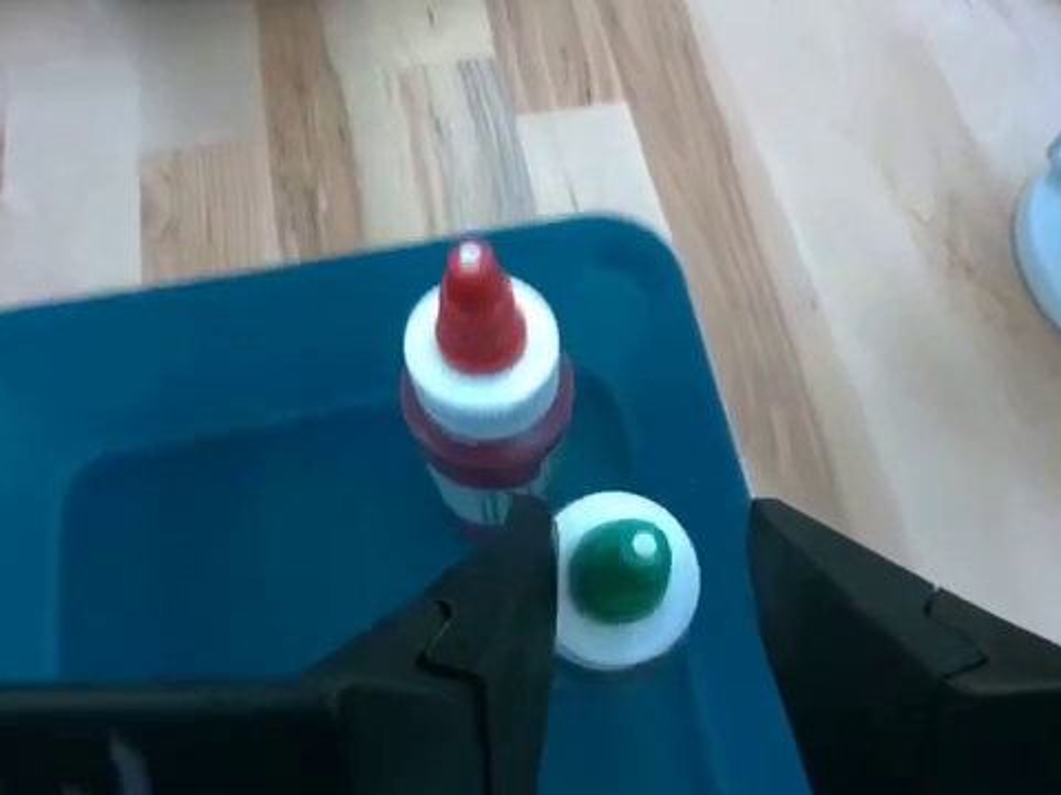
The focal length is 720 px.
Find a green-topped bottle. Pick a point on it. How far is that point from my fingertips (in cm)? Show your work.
Where the fingertips would meet: pixel (656, 523), depth ~ 10.9 cm
Green-topped bottle: pixel (624, 570), depth ~ 10.5 cm
Forward = object depth - fingertip depth = 10.5 - 10.9 = -0.4 cm
Right of the fingertips ~ -0.5 cm
Down from the fingertips ~ 0.6 cm
Total distance = sqrt(forward**2 + right**2 + down**2) = sqrt((-0.4)**2 + (-0.5)**2 + 0.6**2) = 0.9 cm
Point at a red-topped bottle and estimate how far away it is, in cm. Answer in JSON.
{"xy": [478, 376], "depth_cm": 12.0}
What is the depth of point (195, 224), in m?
0.239
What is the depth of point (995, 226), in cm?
26.2
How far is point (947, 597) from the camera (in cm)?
7.2
